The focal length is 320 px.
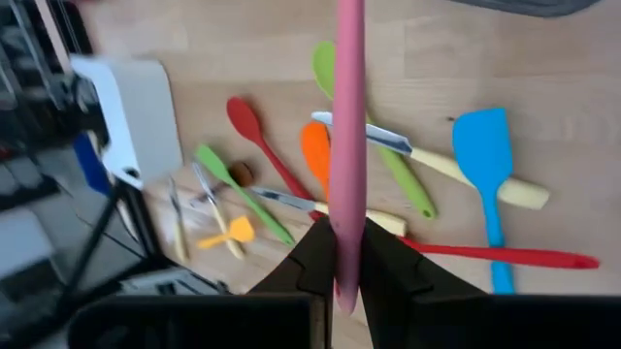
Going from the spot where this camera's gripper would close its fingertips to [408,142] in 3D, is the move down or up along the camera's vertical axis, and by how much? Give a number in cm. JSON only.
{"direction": "up", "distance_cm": 5.0}

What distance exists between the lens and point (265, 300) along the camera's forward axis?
35 mm

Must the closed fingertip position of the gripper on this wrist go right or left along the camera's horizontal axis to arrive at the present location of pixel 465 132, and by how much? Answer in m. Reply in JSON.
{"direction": "right", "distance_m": 0.109}

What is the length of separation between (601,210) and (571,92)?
9.3 centimetres

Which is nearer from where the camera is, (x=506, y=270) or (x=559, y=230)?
(x=559, y=230)

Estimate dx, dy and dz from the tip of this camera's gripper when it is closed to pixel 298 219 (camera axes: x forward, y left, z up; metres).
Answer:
(0.327, 0.029, -0.040)

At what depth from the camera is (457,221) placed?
30.2cm

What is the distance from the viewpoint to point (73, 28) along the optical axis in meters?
0.570

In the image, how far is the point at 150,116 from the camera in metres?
0.474

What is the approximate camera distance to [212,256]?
63.7 centimetres

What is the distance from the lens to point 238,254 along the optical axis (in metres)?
0.547

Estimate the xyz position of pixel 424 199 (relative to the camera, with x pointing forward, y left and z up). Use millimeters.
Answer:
(304, -110, -21)

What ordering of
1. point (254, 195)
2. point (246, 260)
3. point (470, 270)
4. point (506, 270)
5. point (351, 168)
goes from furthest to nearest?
point (246, 260) > point (254, 195) > point (470, 270) > point (506, 270) > point (351, 168)

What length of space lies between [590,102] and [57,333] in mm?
878

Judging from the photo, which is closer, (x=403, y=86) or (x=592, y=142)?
(x=592, y=142)

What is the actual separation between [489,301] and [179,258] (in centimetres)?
79.6

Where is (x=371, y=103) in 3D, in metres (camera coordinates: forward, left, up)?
(0.307, -0.058, 0.072)

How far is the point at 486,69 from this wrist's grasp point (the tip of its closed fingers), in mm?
208

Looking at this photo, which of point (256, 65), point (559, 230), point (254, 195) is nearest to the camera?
point (559, 230)

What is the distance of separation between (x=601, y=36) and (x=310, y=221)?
329 mm

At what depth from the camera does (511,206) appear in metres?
0.268

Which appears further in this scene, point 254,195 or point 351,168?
point 254,195

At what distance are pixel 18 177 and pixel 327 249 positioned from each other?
2.898 meters

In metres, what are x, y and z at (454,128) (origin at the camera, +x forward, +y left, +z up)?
(0.247, -0.113, 0.039)

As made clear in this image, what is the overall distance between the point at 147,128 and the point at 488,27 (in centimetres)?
45.4

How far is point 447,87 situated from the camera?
0.859 ft

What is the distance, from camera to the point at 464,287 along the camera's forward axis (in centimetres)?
6.0
